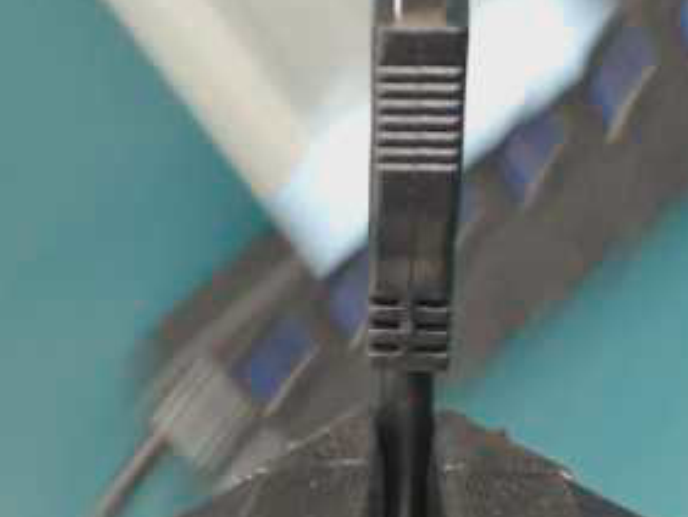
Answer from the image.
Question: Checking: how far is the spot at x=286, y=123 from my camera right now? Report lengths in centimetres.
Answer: It's about 29.6 centimetres away.

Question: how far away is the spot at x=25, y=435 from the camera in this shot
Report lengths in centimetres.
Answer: Close to 32.3 centimetres.

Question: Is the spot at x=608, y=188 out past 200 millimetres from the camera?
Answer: Yes

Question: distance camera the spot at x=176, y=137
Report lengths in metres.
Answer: Close to 0.305 metres.

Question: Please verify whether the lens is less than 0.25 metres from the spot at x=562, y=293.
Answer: No

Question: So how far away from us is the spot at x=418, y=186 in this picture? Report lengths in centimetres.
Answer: 13.2 centimetres, roughly.

